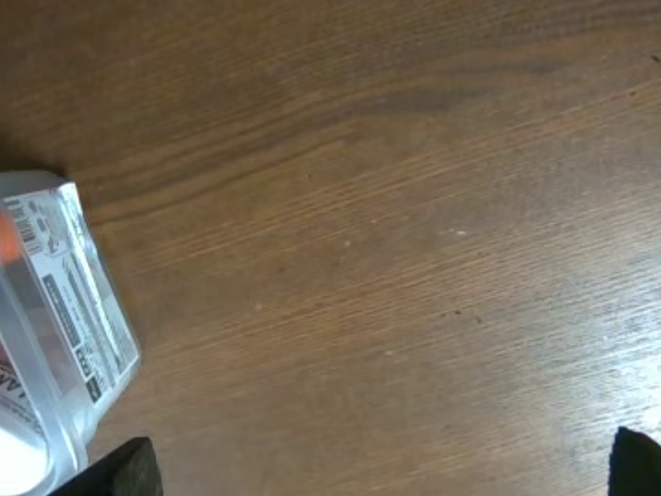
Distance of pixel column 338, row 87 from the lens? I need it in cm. Approx. 28.0 centimetres
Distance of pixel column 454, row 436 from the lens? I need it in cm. Approx. 31.5 centimetres
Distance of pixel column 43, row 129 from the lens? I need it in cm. Approx. 29.3 centimetres
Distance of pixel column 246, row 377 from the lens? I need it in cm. Approx. 31.4 centimetres
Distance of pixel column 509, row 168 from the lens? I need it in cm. Approx. 28.3 centimetres
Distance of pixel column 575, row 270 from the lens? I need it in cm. Approx. 29.2 centimetres
